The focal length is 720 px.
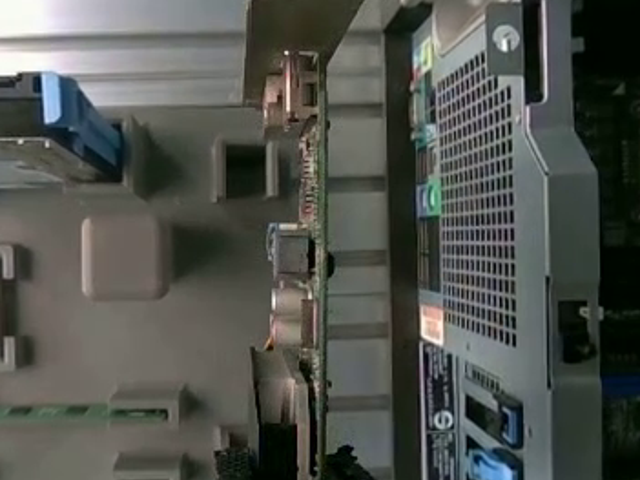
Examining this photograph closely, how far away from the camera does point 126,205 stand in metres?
0.375

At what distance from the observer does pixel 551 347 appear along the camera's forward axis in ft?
0.765

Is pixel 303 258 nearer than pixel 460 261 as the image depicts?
Yes

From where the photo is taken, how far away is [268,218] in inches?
15.22

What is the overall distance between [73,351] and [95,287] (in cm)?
15.0

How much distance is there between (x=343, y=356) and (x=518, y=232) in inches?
6.48

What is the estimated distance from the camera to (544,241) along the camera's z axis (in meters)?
0.235

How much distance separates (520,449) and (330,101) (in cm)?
21.5

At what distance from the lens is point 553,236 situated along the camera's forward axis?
23.2 centimetres

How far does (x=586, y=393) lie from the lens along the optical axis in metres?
0.233

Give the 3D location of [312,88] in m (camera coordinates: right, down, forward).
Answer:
(-0.002, -0.031, 0.147)

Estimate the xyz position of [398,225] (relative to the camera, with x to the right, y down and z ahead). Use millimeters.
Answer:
(40, -7, 382)

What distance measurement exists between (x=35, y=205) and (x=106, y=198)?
37 mm

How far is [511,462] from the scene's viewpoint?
258mm

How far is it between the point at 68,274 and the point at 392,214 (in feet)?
0.571

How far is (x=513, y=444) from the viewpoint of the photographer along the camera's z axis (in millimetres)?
253

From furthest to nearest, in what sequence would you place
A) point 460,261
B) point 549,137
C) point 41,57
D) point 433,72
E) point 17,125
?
point 41,57, point 433,72, point 460,261, point 549,137, point 17,125

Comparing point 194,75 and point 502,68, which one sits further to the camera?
point 194,75

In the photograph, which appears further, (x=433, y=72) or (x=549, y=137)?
(x=433, y=72)

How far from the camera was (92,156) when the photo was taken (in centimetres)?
28.4

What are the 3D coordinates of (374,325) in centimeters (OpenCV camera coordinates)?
(2.9, 4.7, 39.7)

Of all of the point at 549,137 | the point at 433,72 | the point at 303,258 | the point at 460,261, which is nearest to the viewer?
the point at 303,258

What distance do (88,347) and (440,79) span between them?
0.224 metres
